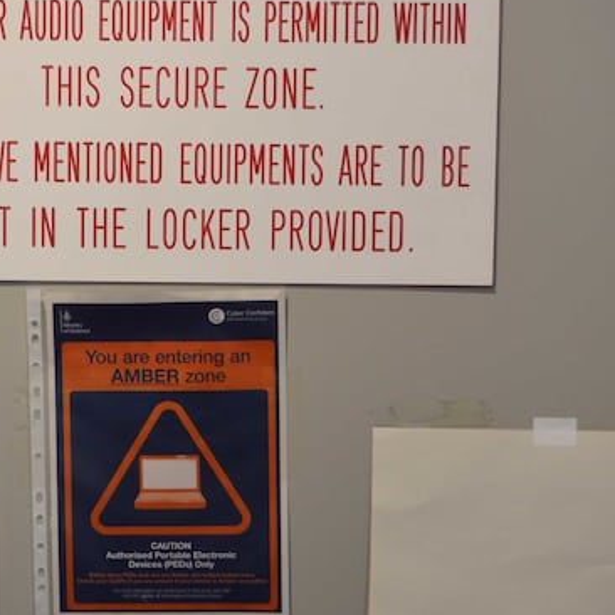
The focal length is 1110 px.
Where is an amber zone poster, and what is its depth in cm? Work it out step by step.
Pixel: (168, 454)
Edges: (165, 296), (172, 612)
Size in pixels = √((172 - 165)² + (612 - 296)²) = 316 px
Actual size ≈ 28.9 cm
Depth = focal length × actual size / size in pixels = 1110 × 28.9 / 316 = 101.5 cm
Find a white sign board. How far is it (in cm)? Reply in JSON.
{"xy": [185, 52], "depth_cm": 99.2}
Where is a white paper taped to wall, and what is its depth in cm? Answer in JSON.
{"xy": [538, 550], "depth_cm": 101.3}
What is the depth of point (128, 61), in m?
0.994
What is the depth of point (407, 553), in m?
1.016
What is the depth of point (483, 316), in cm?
100.2
